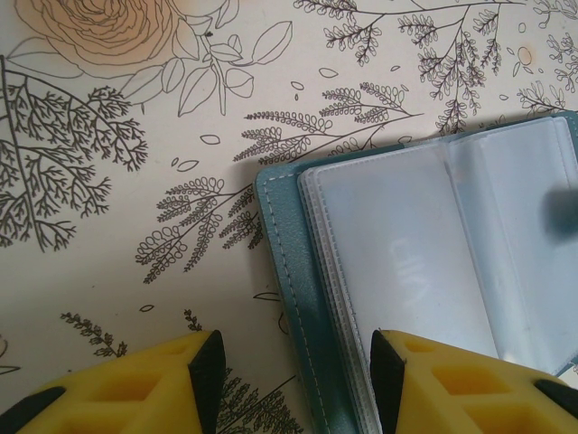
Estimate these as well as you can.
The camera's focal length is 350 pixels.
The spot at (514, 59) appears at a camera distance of 15.8 cm.
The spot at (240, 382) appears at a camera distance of 9.8 cm.
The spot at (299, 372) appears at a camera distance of 10.4 cm.
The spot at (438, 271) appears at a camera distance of 11.3 cm.
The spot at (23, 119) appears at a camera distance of 8.5 cm.
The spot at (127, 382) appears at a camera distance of 7.0 cm.
